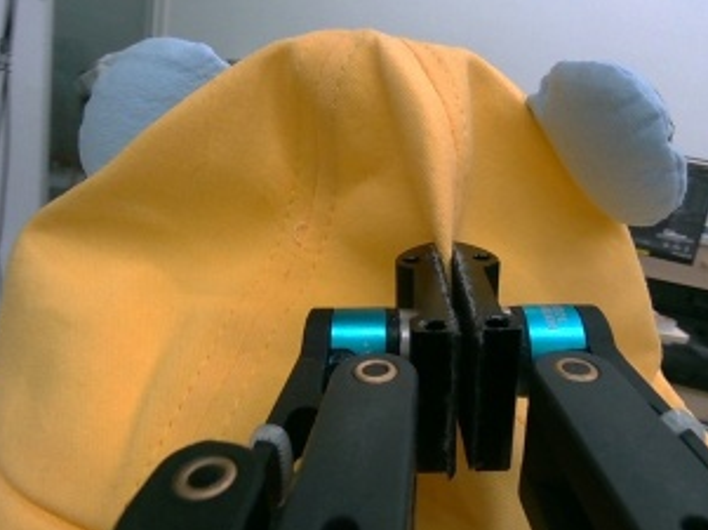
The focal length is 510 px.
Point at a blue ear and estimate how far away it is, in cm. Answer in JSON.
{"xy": [600, 111], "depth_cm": 14.6}
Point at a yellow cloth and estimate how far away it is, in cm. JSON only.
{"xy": [358, 149], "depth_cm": 14.9}
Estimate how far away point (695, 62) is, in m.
2.589
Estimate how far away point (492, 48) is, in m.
2.844
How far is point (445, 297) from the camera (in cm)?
9.3
